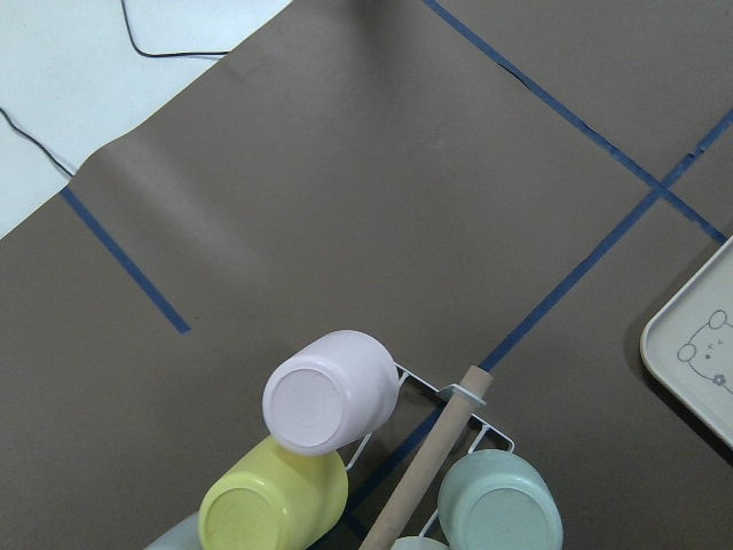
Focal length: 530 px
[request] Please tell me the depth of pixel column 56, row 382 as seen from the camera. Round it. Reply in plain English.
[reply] Pixel column 56, row 382 appears at a camera distance of 47 centimeters.
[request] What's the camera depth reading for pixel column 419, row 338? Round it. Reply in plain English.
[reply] Pixel column 419, row 338 sits 46 centimeters from the camera.
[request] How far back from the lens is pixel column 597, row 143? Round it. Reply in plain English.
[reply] The camera sees pixel column 597, row 143 at a depth of 50 centimeters.
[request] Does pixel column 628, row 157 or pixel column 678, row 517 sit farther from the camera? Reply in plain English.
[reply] As for pixel column 628, row 157 and pixel column 678, row 517, the farther away is pixel column 628, row 157.
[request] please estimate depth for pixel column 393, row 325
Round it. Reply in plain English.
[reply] Pixel column 393, row 325 sits 47 centimeters from the camera.
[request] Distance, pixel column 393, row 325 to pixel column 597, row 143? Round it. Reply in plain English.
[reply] As the crow flies, pixel column 393, row 325 to pixel column 597, row 143 is 26 centimeters.
